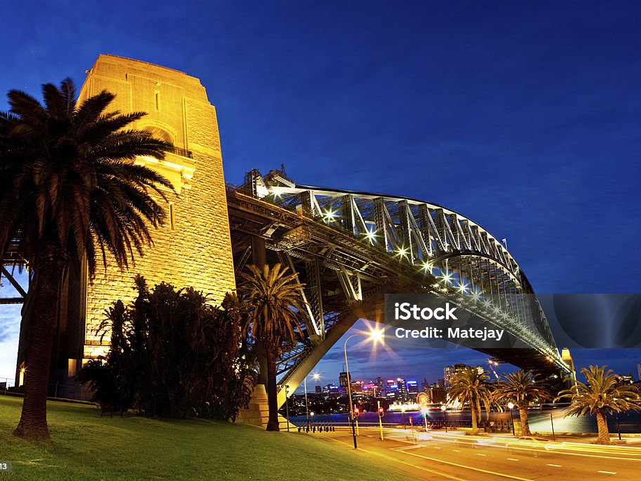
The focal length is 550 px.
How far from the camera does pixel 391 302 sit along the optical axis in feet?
239

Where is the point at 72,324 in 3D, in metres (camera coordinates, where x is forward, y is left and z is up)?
(32.72, 14.85, -5.00)

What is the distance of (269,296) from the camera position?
33.2 m

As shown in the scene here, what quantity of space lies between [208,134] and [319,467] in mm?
26734

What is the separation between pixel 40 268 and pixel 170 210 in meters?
17.5

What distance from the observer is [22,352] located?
45.0 meters

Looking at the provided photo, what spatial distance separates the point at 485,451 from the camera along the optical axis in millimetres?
35711

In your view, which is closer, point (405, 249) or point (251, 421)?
point (251, 421)

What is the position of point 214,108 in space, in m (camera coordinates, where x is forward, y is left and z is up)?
(40.01, 7.75, 9.61)

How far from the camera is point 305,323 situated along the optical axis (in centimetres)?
5430

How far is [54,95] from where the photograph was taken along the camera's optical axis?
17269mm

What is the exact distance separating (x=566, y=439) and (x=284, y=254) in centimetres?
3141

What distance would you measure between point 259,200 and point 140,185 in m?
27.9

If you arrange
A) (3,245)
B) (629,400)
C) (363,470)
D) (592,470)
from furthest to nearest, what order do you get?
(629,400) > (592,470) > (363,470) > (3,245)

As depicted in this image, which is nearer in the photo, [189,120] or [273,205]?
[189,120]

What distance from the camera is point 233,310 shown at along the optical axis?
29482mm

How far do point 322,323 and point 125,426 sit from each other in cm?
3654

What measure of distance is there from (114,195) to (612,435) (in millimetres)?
52811

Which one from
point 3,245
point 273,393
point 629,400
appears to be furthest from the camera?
point 629,400

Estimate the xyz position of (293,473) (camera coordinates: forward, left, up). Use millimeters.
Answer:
(16461, 817, -6988)

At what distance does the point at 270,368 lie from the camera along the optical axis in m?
32.8

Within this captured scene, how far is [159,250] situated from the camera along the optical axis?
32.5 metres

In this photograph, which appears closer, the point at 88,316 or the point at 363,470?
the point at 363,470
